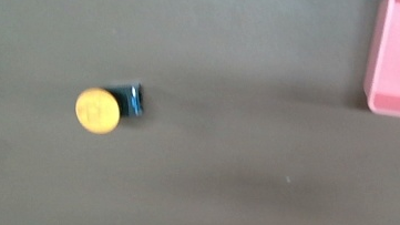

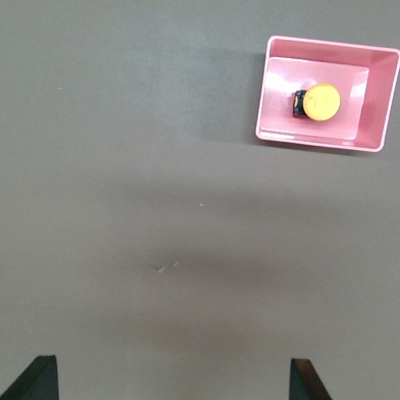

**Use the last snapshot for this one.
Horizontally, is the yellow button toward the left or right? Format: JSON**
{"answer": "right"}

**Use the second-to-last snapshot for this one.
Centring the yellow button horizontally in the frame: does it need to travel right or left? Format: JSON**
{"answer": "right"}

